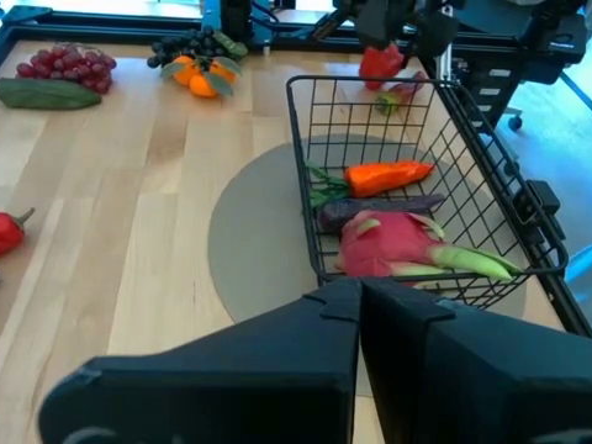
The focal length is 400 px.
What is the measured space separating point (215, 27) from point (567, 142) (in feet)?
6.903

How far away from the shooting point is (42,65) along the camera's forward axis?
1.915 feet

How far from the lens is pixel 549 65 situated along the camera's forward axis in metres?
0.860

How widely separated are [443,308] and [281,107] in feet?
1.948

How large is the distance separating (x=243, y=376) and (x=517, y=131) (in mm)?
2415

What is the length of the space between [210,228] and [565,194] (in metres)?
1.903

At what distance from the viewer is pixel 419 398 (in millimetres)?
66

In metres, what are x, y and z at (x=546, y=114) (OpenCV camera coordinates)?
(1.453, -0.626, 2.212)

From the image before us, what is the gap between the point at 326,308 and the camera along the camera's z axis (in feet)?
0.236

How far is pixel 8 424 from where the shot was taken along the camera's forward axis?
332mm

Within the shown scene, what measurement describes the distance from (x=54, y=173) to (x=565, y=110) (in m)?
2.652

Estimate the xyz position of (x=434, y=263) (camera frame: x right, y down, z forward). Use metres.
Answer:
(0.116, 0.035, 0.328)

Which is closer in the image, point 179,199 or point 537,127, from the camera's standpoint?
point 179,199

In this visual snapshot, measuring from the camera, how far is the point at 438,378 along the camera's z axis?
0.059m

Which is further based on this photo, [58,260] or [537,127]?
[537,127]

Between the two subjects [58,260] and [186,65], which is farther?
[186,65]

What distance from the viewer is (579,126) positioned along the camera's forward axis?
2.156 metres

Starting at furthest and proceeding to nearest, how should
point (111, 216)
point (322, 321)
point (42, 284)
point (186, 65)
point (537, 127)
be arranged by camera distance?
point (537, 127), point (186, 65), point (111, 216), point (42, 284), point (322, 321)

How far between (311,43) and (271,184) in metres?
0.364

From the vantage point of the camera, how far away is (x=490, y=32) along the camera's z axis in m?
0.852

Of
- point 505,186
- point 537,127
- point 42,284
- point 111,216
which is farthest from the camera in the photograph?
point 537,127

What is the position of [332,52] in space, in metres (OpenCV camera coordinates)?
(0.070, -0.321, 0.754)

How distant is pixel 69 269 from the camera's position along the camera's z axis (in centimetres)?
42.4
